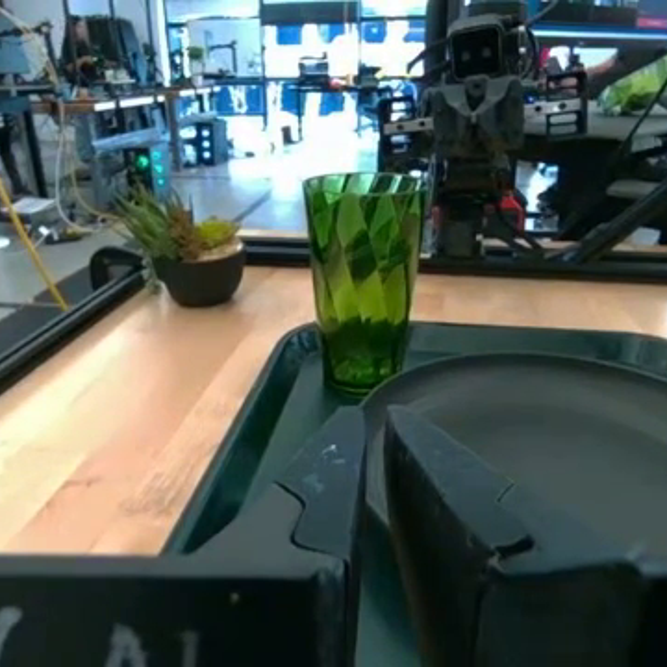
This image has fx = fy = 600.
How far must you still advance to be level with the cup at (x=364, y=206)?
approx. 31.9 centimetres
